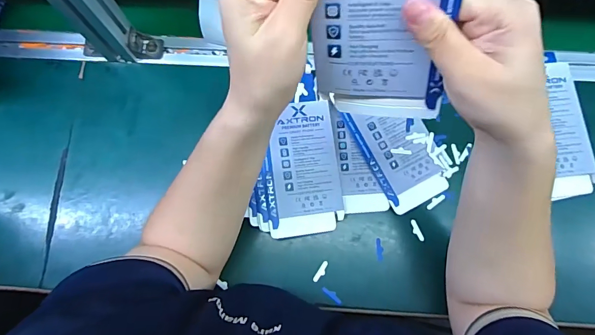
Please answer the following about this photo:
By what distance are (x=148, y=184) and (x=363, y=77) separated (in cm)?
32.6

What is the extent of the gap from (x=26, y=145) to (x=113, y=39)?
0.182 m

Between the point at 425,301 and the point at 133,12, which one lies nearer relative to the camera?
the point at 425,301

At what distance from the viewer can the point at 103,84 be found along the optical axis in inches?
19.49

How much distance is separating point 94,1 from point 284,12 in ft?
0.990

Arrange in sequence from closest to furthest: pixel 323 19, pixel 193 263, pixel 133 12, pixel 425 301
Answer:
pixel 323 19, pixel 193 263, pixel 425 301, pixel 133 12

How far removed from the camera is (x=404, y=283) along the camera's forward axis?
43.7cm

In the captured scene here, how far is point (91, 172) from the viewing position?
18.65 inches

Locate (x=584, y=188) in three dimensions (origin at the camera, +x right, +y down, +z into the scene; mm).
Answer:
(326, 24, 428)

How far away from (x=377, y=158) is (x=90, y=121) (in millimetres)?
372

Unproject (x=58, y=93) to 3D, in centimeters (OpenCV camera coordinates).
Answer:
(-31.6, -9.8, 49.6)

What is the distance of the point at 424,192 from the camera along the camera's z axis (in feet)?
1.487

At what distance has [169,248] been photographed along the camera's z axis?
35.2 cm

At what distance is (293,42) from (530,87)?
0.460ft

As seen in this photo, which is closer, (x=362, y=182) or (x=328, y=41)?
(x=328, y=41)

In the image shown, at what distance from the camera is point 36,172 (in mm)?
475

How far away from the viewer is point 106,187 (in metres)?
0.470

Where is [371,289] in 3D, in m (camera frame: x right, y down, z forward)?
(0.087, 0.142, 0.437)

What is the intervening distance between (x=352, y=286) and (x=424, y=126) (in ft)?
0.704

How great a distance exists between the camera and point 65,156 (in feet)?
1.572

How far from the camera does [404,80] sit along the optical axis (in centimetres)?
25.7

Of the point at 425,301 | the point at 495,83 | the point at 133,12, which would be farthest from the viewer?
the point at 133,12

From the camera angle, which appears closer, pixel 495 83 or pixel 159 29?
pixel 495 83
